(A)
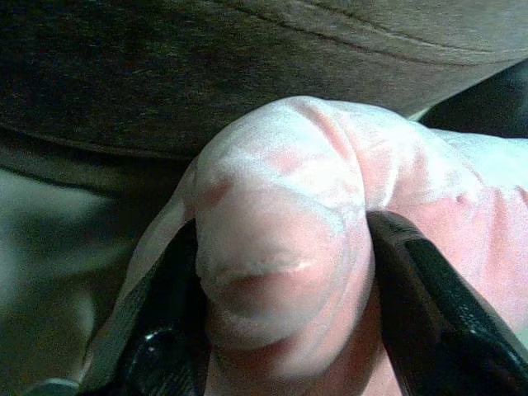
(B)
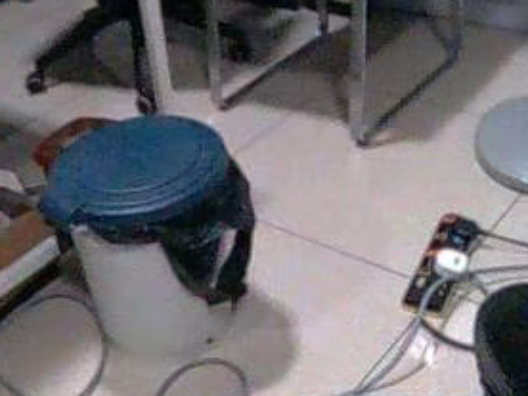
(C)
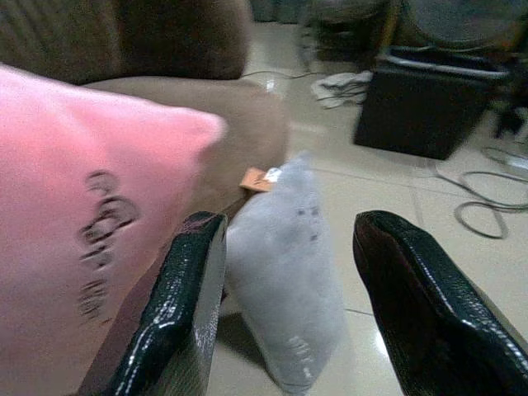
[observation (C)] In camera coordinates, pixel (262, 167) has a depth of 23.1in.
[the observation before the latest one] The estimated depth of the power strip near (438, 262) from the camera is 48.6in.
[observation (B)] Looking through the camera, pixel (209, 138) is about 41.7in away.
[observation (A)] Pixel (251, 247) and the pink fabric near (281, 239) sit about 0.2in from each other.
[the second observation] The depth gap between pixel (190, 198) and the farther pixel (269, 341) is 7.2in.
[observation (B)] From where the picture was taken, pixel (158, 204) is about 38.0in away.
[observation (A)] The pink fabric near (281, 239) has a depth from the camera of 2.3in.
